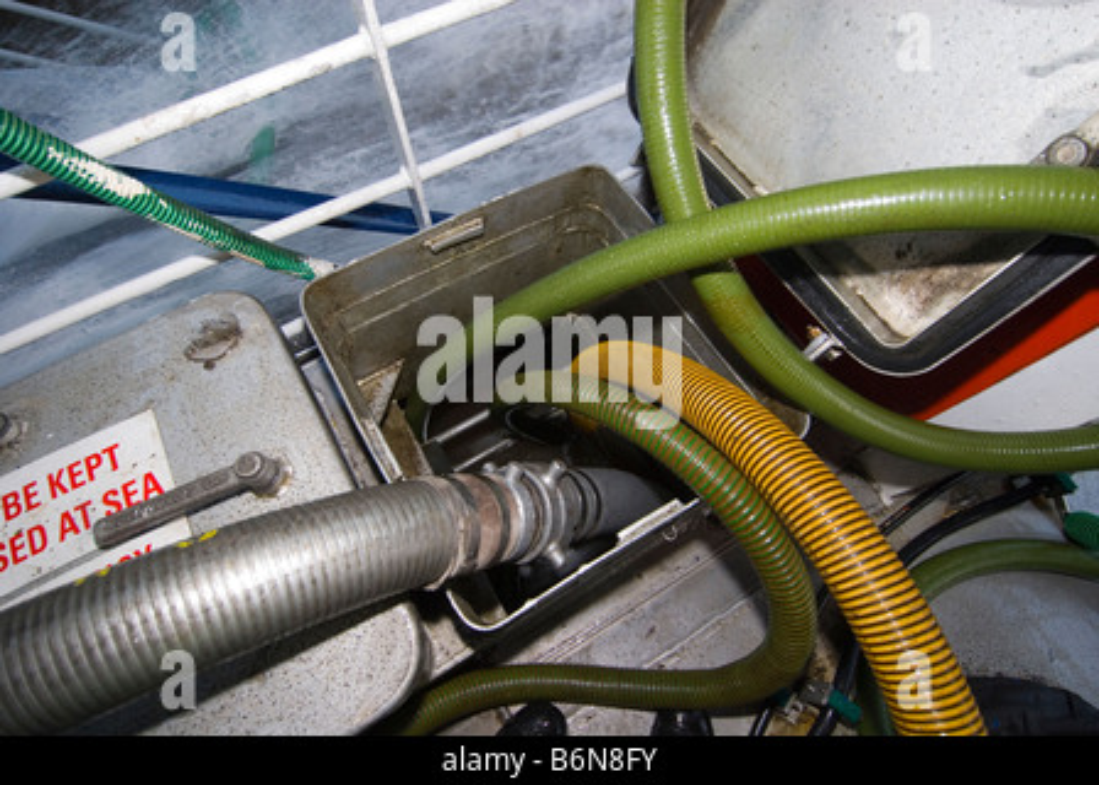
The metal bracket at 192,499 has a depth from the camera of 71.0 centimetres.
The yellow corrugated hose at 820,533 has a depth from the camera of 75.6 centimetres.
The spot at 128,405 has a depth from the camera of 80.8 centimetres.
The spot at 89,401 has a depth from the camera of 81.3 centimetres.
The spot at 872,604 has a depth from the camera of 73.4 centimetres.
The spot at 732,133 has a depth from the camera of 102.5 centimetres.
